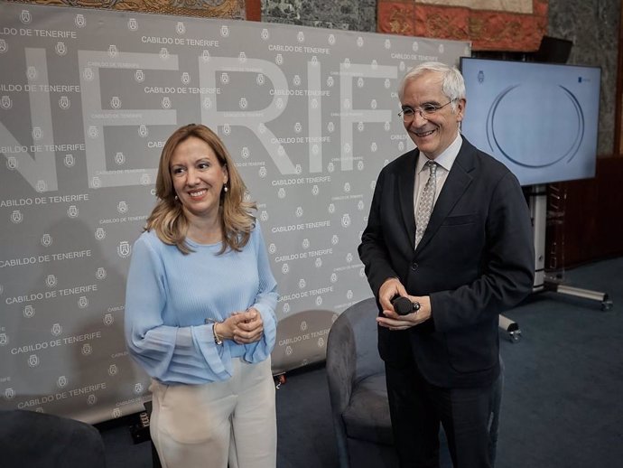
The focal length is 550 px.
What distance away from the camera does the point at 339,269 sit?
3.67m

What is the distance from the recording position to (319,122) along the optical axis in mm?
3428

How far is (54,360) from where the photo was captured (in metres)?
2.70

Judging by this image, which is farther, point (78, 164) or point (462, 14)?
point (462, 14)

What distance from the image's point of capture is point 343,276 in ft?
12.2

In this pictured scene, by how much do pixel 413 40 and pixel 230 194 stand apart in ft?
8.53

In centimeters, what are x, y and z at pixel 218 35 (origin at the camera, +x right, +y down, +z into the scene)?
(-50, -108, 297)

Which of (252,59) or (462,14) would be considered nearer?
(252,59)

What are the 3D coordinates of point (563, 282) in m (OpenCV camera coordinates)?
(2.24, 0.43, 4.84)

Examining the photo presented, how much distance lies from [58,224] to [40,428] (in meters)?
1.45

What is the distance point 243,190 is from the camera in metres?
1.78

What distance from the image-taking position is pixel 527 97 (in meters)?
4.18

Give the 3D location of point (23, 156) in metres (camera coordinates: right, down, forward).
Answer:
(-1.33, -0.36, 2.52)

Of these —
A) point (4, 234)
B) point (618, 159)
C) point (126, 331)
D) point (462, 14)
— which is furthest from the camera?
point (618, 159)

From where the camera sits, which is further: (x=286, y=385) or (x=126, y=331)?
(x=286, y=385)

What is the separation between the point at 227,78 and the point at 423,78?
1731 mm

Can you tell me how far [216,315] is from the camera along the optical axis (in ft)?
5.36

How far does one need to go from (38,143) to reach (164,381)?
5.07 ft

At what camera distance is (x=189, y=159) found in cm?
163

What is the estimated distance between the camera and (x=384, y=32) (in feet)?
12.7

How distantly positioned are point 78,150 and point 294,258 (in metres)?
1.41

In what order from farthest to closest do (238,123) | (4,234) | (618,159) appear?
(618,159)
(238,123)
(4,234)

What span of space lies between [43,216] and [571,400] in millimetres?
2959
